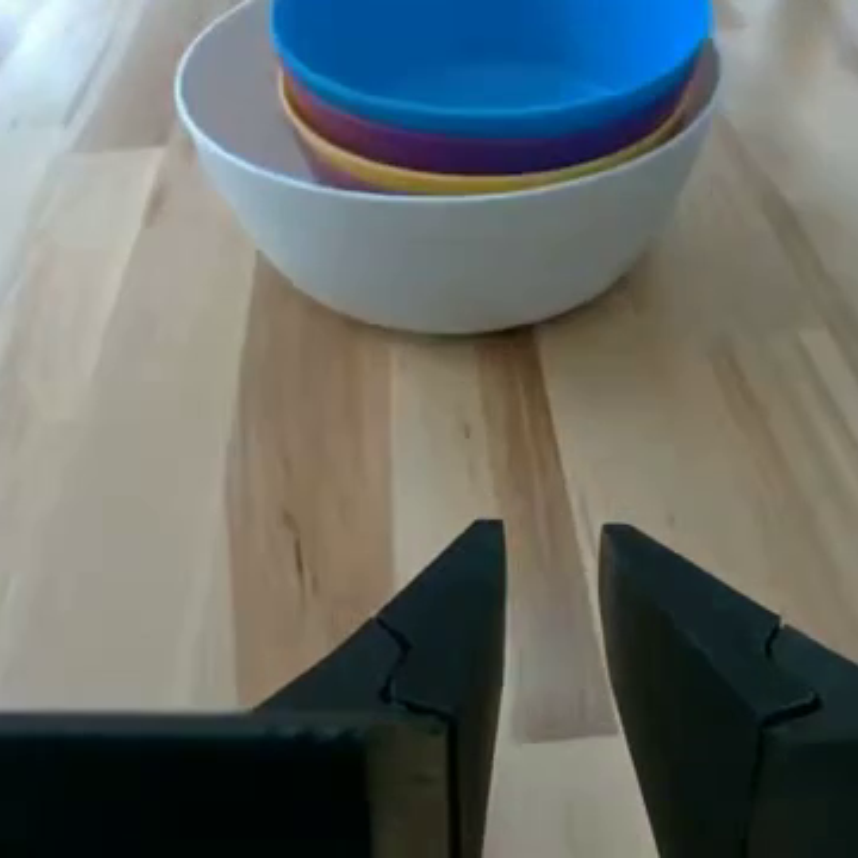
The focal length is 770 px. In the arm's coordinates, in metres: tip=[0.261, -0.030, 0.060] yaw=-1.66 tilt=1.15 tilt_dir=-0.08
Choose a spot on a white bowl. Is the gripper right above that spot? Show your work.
White bowl: at (434, 239)
Where the gripper would land: (543, 774)
Error right in the image ≈ -0.025 m
Error up in the image ≈ 0.115 m
Image right, in the arm's axes = (cos(yaw), sin(yaw)) = (cos(-1.66), sin(-1.66)) = (-0.089, -0.996)
Image up, in the arm's axes = (-sin(yaw), cos(yaw)) = (0.996, -0.089)
Move = error right * image right + error up * image up = -0.025 * (-0.089, -0.996) + 0.115 * (0.996, -0.089) = (0.117, 0.015) m
Target = tip + move = (0.261, -0.030) + (0.117, 0.015) = (0.378, -0.015) m
Length of the move = sqrt(0.117^2 + 0.015^2) = 0.118 m
Lined up (within 0.02 m)? 0.118 >= 0.02, so no
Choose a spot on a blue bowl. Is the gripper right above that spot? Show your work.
Blue bowl: at (485, 58)
Where the gripper would land: (543, 774)
Error right in the image ≈ -0.013 m
Error up in the image ≈ 0.235 m
Image right, in the arm's axes = (cos(yaw), sin(yaw)) = (cos(-1.66), sin(-1.66)) = (-0.089, -0.996)
Image up, in the arm's axes = (-sin(yaw), cos(yaw)) = (0.996, -0.089)
Move = error right * image right + error up * image up = -0.013 * (-0.089, -0.996) + 0.235 * (0.996, -0.089) = (0.235, -0.008) m
Target = tip + move = (0.261, -0.030) + (0.235, -0.008) = (0.496, -0.038) m
Length of the move = sqrt(0.235^2 + (-0.008)^2) = 0.235 m
Lined up (within 0.02 m)? 0.235 >= 0.02, so no
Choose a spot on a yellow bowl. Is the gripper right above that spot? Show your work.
Yellow bowl: at (408, 179)
Where the gripper would land: (543, 774)
Error right in the image ≈ -0.031 m
Error up in the image ≈ 0.127 m
Image right, in the arm's axes = (cos(yaw), sin(yaw)) = (cos(-1.66), sin(-1.66)) = (-0.089, -0.996)
Image up, in the arm's axes = (-sin(yaw), cos(yaw)) = (0.996, -0.089)
Move = error right * image right + error up * image up = -0.031 * (-0.089, -0.996) + 0.127 * (0.996, -0.089) = (0.129, 0.020) m
Target = tip + move = (0.261, -0.030) + (0.129, 0.020) = (0.390, -0.010) m
Length of the move = sqrt(0.129^2 + 0.020^2) = 0.131 m
Lined up (within 0.02 m)? 0.131 >= 0.02, so no
